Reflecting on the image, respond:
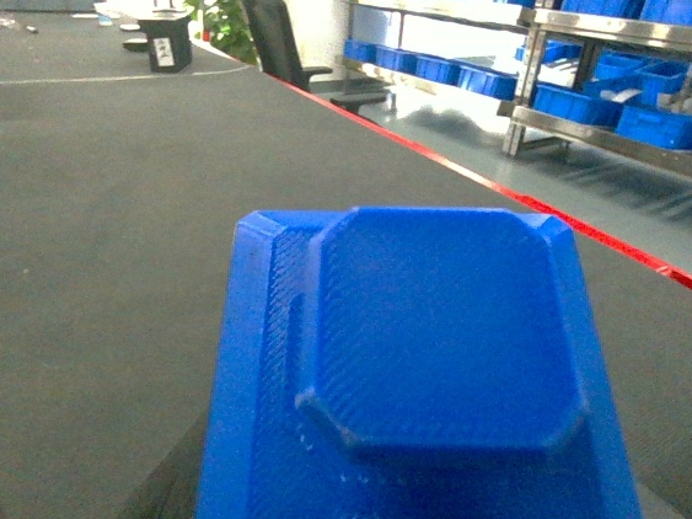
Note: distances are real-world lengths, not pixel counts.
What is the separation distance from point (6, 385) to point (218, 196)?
14.83 inches

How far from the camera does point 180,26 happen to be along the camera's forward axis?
133.0 cm

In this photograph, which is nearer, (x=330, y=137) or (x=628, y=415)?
(x=628, y=415)

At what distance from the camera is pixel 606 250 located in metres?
0.609

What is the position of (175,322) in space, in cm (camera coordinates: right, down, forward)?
(-15.1, 5.6, 43.8)

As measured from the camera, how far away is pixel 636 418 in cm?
38.0

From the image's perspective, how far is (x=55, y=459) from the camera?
1.027ft

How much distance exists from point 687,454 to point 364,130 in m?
0.766

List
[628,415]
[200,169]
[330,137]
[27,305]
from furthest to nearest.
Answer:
[330,137] → [200,169] → [27,305] → [628,415]

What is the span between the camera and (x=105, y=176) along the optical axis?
716mm

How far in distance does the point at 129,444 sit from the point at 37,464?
54mm

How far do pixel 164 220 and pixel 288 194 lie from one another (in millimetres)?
175

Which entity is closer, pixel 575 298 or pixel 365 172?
pixel 575 298

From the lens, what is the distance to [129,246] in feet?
1.803

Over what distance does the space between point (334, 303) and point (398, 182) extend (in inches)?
28.30

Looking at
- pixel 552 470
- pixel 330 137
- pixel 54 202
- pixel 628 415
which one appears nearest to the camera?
pixel 552 470

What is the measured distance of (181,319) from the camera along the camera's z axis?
444 mm

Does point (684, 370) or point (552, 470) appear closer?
point (552, 470)

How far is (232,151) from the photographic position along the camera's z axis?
2.754 ft

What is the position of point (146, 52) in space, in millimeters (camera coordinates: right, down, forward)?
(-642, -670, 1593)

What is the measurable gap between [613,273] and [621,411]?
0.254 meters

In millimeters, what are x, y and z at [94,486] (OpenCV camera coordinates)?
(-154, 139, 300)

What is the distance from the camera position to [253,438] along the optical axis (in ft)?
0.209
